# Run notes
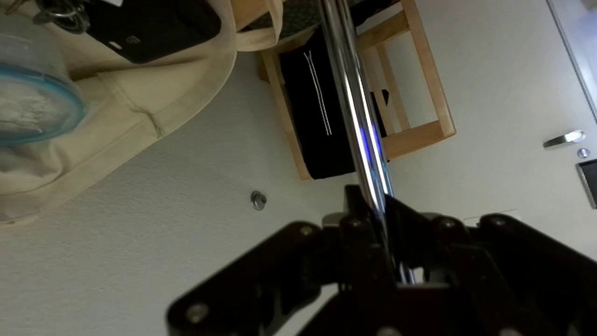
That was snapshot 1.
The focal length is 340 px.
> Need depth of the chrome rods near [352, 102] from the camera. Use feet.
0.5 feet.
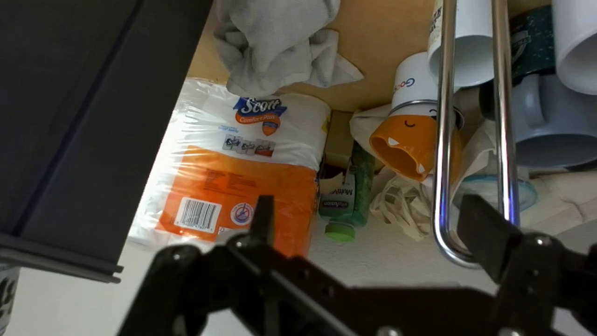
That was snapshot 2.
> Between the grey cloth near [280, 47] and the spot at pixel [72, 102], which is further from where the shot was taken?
The grey cloth near [280, 47].
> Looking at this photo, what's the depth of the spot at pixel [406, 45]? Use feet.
1.5 feet.
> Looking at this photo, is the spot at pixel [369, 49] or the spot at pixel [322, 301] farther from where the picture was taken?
The spot at pixel [369, 49].
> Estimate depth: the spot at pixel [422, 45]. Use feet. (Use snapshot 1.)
2.9 feet.
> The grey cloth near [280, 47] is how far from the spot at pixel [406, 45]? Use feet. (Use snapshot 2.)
0.6 feet.
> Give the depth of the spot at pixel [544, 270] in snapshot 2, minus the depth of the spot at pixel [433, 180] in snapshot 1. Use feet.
-5.1 feet.
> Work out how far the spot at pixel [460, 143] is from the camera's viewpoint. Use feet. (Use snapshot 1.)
5.2 feet.
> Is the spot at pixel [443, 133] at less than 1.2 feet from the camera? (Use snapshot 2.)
Yes.
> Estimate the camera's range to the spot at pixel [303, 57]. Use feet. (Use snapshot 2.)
1.6 feet.
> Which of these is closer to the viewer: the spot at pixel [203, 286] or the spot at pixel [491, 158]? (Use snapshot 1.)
The spot at pixel [203, 286].
